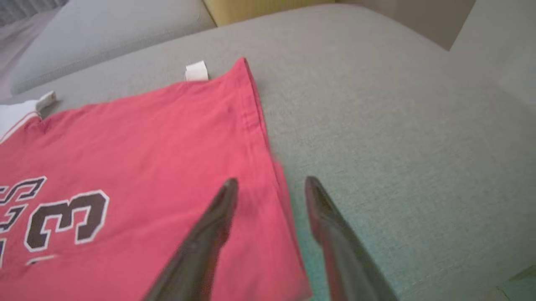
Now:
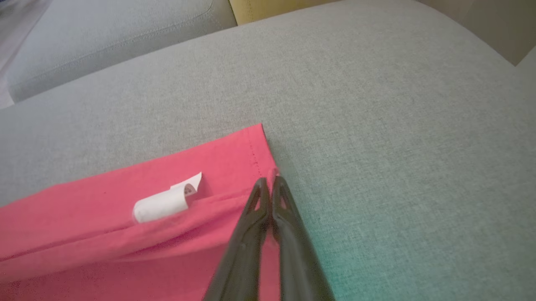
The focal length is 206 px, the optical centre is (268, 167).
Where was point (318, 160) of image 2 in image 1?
[287, 84]
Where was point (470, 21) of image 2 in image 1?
[397, 16]
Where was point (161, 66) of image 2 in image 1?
[165, 48]
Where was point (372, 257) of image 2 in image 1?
[325, 127]
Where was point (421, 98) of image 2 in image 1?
[355, 49]
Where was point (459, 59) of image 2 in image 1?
[382, 30]
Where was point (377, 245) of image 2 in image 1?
[329, 121]
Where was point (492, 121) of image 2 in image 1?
[402, 58]
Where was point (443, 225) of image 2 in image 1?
[371, 108]
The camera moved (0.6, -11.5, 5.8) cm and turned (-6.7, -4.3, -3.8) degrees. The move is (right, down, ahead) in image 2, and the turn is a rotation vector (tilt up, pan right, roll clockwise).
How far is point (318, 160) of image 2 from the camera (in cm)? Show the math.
Same point in image 1: (287, 84)
Lens distortion: small
With the camera's turn undone = (287, 84) rotated by (6.7, 4.3, 3.8) degrees = (311, 55)
Shift in y = 55 - 160 = -105 px
Pixels from centre = 55 - 167 = -112 px
Depth = (focal length × move down - pixels from centre × move ahead) / shift = (206 × (-11.5) - (-112) × 5.8) / (-105) = (-2369 - (-649.6)) / (-105) = -1719.4 / (-105) = 16.4 cm
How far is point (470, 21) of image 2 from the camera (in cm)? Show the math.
Same point in image 1: (397, 16)
Lens distortion: too large to triangulate
Depth ≈ 30.0 cm
